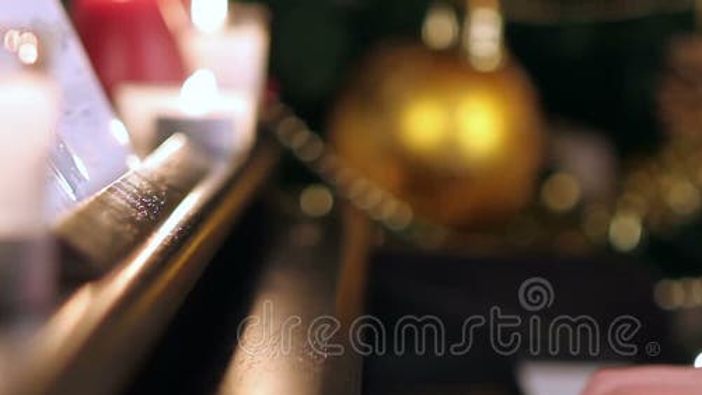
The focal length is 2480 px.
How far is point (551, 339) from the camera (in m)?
1.343
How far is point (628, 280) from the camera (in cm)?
137.1
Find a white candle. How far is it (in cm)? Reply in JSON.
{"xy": [188, 115], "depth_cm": 114.9}
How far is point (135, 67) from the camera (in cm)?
114.4
